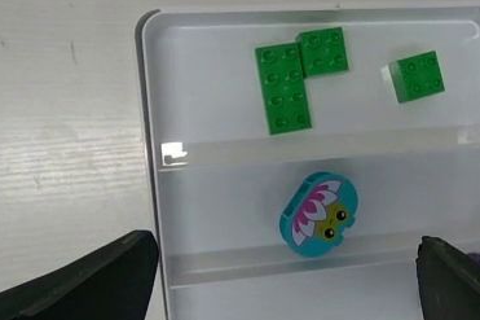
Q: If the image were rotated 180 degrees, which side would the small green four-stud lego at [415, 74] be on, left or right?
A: Left
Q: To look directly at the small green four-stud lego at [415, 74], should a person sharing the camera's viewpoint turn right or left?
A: Right
